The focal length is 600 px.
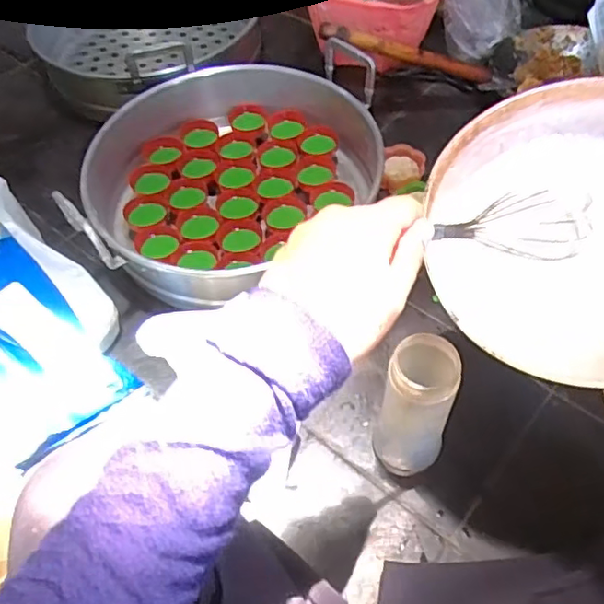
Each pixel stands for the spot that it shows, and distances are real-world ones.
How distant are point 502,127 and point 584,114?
63 millimetres

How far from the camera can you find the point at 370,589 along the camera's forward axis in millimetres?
532

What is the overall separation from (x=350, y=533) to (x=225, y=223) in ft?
1.276

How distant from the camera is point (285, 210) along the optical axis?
2.430 ft

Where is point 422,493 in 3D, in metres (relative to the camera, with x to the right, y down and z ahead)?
(0.117, 0.187, 0.584)

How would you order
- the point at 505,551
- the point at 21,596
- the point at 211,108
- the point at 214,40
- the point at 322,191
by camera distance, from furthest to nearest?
the point at 214,40, the point at 211,108, the point at 322,191, the point at 505,551, the point at 21,596

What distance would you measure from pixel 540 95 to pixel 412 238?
0.245 m

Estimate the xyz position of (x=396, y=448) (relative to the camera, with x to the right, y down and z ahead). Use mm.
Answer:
(94, 146, 595)

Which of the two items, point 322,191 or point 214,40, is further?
point 214,40

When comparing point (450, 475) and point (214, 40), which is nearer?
point (450, 475)

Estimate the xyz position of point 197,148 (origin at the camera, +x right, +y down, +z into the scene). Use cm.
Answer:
(-14.3, -20.9, 81.6)

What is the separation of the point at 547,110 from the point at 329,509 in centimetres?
40.1

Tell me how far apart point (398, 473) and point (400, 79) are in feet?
1.918

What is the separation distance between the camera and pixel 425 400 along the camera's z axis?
1.604 feet

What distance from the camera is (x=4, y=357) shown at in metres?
0.570

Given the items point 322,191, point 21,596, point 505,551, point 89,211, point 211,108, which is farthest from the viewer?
point 211,108

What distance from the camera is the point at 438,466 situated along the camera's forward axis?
1.933 ft

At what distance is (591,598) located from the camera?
43.5 cm

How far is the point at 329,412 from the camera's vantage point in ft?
2.061

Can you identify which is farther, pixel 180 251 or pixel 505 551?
pixel 180 251

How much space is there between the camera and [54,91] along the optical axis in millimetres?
922

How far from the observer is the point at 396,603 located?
498 millimetres

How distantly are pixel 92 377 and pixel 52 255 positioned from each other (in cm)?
14.5
